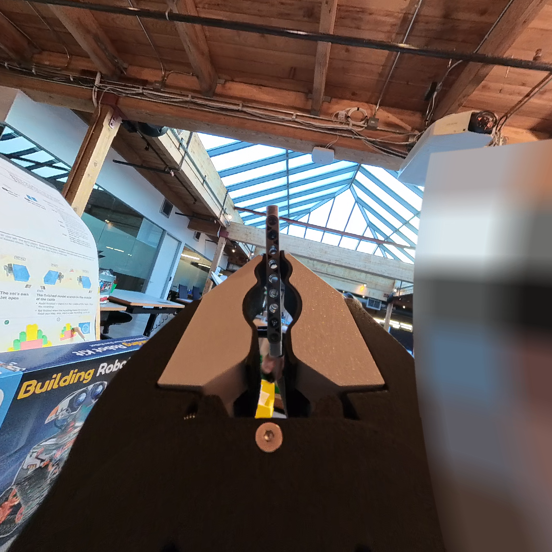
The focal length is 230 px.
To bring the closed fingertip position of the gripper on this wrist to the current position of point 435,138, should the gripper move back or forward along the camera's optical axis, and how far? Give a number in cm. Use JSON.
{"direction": "forward", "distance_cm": 159.3}

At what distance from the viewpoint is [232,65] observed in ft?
8.17

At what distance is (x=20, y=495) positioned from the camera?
27.7 cm

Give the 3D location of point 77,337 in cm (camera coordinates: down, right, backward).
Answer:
(12.2, -39.4, -45.9)

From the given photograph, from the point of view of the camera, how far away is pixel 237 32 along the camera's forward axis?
2165 mm

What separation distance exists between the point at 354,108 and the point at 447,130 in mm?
1146

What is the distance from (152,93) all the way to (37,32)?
1.58 metres

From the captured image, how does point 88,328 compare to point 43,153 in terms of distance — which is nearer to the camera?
point 88,328

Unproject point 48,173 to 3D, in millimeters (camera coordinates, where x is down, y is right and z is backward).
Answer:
(-1568, -3466, -3532)

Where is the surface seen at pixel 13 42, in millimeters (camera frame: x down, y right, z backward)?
(-2791, -3138, -2767)

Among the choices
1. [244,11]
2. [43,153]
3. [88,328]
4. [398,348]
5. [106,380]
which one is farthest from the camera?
[43,153]

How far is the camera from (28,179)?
455 millimetres

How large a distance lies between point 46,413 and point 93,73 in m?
4.16

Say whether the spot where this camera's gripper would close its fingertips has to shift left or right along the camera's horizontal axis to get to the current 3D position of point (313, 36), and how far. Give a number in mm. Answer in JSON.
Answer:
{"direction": "right", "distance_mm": 270}

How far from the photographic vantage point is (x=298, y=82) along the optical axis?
2.50 m

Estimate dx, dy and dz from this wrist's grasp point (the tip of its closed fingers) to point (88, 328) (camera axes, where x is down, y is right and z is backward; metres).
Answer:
(0.126, -0.396, -0.339)

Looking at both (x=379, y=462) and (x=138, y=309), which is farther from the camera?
(x=138, y=309)

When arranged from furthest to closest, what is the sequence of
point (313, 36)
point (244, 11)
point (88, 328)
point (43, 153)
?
point (43, 153) > point (244, 11) > point (313, 36) > point (88, 328)

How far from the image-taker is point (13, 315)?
34.5cm

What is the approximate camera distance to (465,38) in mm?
1815

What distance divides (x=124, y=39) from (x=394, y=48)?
2.83 metres

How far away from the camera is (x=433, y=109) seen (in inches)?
93.01

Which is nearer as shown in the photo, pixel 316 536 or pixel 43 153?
pixel 316 536

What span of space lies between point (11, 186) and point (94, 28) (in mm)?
3458

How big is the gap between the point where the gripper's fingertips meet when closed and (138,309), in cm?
284.4

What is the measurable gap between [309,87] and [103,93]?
2.42 m

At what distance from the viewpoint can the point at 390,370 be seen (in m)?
0.07
